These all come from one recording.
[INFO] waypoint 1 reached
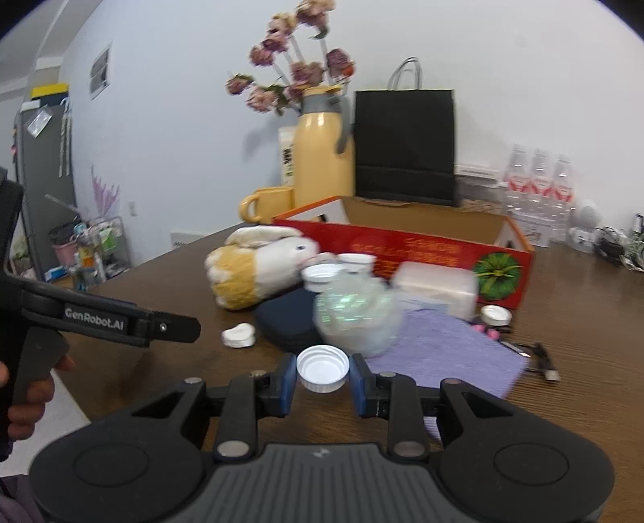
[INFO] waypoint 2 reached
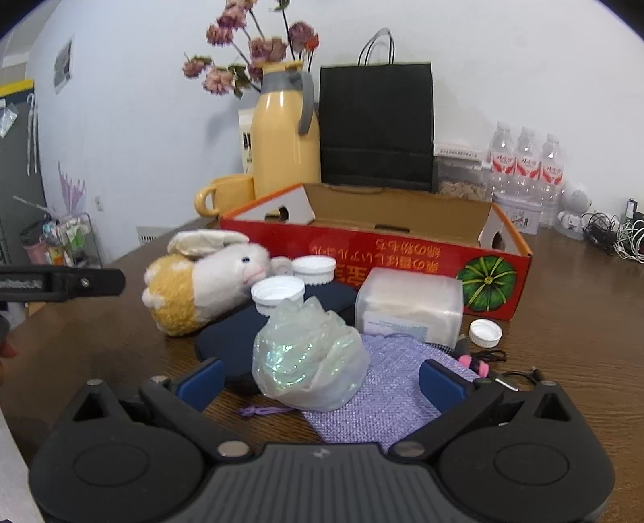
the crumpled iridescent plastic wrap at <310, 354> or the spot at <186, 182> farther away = The spot at <186, 182>.
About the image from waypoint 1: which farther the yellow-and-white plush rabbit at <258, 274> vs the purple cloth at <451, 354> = The yellow-and-white plush rabbit.
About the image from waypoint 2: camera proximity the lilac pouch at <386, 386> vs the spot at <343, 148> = The lilac pouch at <386, 386>.
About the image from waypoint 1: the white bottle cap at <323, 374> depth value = 12cm.
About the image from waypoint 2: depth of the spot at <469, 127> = 56cm.
